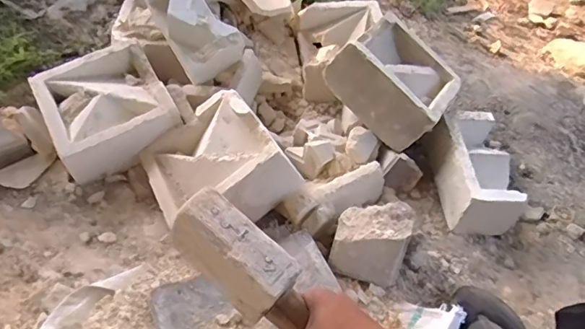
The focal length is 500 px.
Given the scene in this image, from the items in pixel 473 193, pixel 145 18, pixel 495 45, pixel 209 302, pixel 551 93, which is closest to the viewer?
pixel 209 302

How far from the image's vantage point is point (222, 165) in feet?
2.55

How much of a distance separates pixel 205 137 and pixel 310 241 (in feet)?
0.82

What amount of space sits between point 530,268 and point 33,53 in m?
0.96

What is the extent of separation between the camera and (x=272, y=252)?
516mm

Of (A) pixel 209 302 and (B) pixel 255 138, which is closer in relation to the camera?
(A) pixel 209 302

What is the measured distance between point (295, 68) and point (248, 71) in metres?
0.17

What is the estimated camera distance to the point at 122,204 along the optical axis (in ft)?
2.76

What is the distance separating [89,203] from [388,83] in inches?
21.22

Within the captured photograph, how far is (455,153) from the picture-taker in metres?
0.84

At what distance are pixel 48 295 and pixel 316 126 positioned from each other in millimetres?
525

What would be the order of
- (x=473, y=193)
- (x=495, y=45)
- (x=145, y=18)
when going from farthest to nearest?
(x=495, y=45) > (x=145, y=18) > (x=473, y=193)

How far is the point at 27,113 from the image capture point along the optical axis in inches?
33.27

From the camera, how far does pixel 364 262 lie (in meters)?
0.74

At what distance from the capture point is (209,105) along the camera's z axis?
0.85m

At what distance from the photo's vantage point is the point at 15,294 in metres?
0.72

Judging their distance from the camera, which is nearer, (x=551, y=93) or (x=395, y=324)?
(x=395, y=324)

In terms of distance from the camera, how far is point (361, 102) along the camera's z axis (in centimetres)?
87.8

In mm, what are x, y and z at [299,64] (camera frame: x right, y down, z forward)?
(15, -219, 1098)

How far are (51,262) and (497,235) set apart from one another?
2.373 feet

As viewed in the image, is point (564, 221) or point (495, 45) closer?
point (564, 221)

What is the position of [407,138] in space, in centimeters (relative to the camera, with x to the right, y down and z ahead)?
(20.1, -4.6, 87.2)

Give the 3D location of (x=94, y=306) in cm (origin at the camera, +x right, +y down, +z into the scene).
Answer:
(-27.1, 19.6, 68.8)
